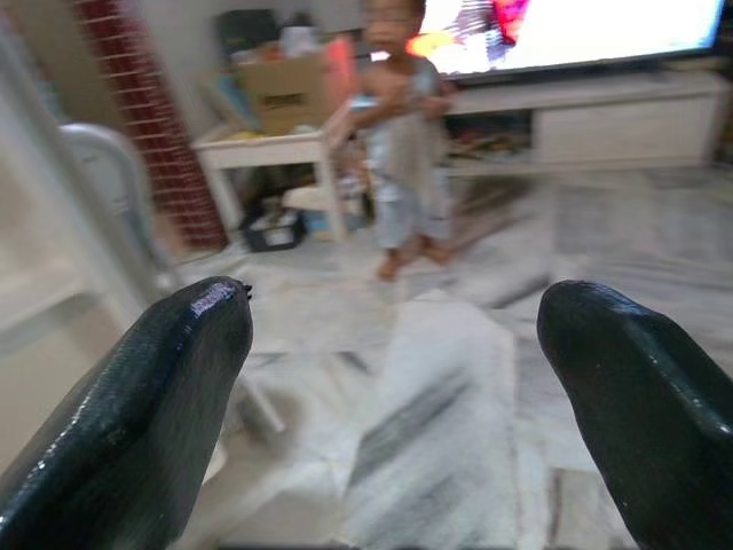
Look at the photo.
I'd like the distance from the camera to the spot at (179, 312). A rough figure will do. Answer in a sentence.
=> I'd estimate 3 inches.
Give me the range from the camera to the spot at (128, 266). A rough figure will do. Answer in a sentence.
=> Its depth is about 21 inches.
The spot at (420, 408) is how far from the camera? A rough figure will do. Answer in a sentence.
=> I'd say 41 inches.
Work out how far the spot at (116, 312) is from the camera's viewpoint. A rough figure will do. Tell me briefly.
=> 21 inches.
Find the distance between the spot at (53, 186) and the camera. A rough figure will do. Answer in a sentence.
=> It's roughly 17 inches from the lens.
